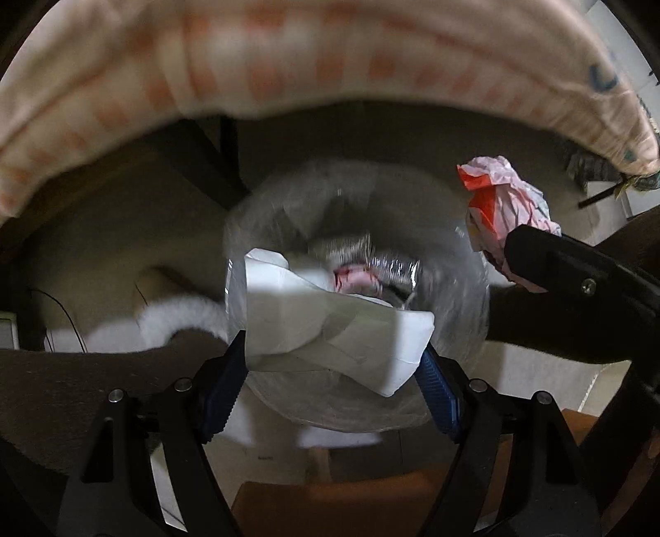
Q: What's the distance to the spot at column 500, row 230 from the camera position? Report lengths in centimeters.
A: 8.7 cm
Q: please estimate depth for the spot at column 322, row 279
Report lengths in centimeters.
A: 31.0 cm
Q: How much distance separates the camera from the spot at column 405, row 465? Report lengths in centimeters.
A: 36.8 cm
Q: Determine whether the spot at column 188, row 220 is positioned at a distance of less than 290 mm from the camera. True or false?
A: false
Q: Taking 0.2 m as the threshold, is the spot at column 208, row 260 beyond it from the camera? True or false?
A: true
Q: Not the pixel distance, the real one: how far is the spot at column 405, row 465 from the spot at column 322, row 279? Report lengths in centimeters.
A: 40.5 cm
